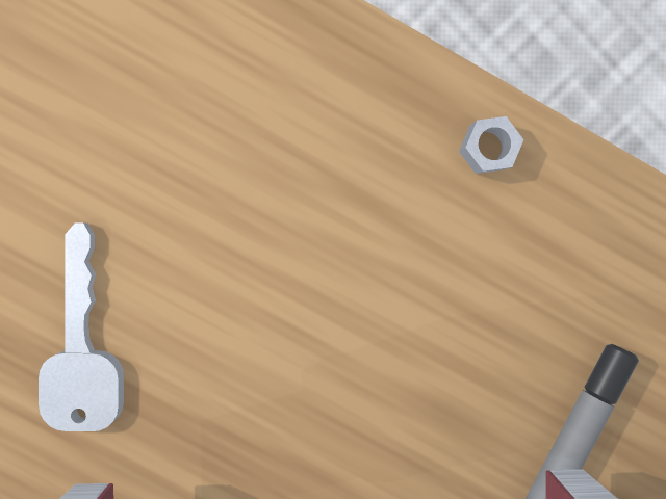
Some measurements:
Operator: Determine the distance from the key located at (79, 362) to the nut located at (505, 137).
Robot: 12.4cm.
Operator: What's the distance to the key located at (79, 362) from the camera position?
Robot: 13.1cm.
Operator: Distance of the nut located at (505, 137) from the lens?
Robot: 13.0cm.
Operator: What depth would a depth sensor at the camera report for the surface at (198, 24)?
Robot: 13.1cm.
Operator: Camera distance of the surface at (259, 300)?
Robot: 13.5cm.
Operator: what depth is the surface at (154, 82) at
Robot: 13.2cm.
